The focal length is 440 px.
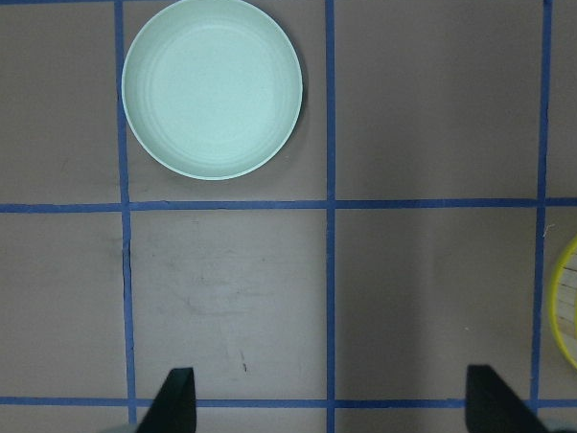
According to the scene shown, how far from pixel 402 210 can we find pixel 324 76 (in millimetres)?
178

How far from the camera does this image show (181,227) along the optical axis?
52.3cm

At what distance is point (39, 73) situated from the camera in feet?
1.696

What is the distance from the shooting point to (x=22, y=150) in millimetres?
524

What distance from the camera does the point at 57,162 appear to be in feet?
1.717

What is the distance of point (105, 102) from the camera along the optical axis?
516 mm

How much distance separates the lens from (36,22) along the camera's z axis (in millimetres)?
513

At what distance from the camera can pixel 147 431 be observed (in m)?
0.112

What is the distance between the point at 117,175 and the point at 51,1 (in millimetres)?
213

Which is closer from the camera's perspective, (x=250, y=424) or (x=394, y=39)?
(x=394, y=39)

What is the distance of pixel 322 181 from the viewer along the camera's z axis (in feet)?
1.685

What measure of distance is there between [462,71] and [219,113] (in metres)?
0.281

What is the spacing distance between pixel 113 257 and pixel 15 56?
260 mm

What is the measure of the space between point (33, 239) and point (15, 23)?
0.251 m

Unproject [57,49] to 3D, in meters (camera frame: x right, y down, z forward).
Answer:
(-0.268, -0.194, 0.514)

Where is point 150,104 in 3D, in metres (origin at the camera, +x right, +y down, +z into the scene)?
(-0.157, -0.128, 0.509)

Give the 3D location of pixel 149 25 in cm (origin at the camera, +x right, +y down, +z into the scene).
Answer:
(-15.3, -21.0, 48.7)

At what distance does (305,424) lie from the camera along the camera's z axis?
1.749 ft

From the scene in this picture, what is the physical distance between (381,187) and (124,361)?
0.371m

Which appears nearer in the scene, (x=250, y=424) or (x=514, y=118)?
(x=514, y=118)
